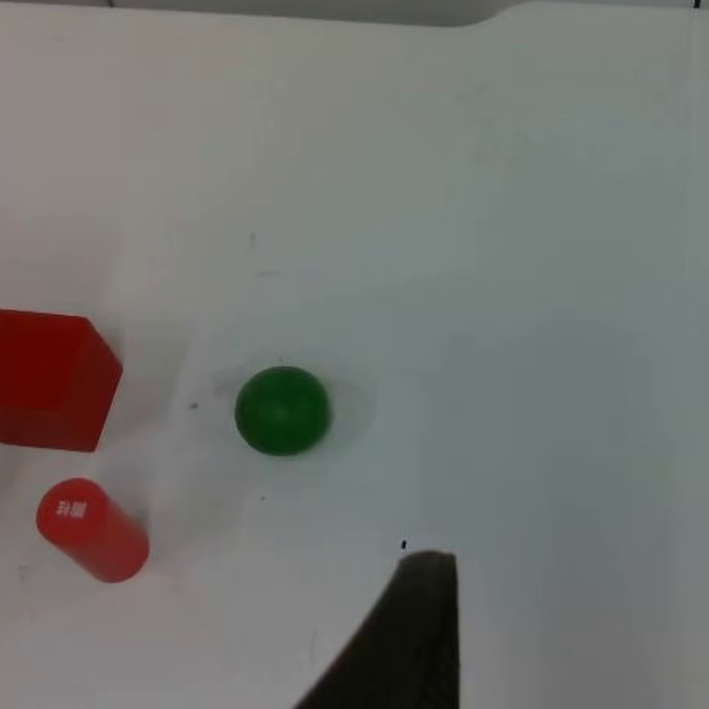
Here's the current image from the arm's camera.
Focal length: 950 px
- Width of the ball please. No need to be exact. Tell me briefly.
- Edge to edge, the ball spans 0.04 m.
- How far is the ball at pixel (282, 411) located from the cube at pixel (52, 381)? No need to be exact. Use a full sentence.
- Going straight from the ball to the cube covers 0.10 m.
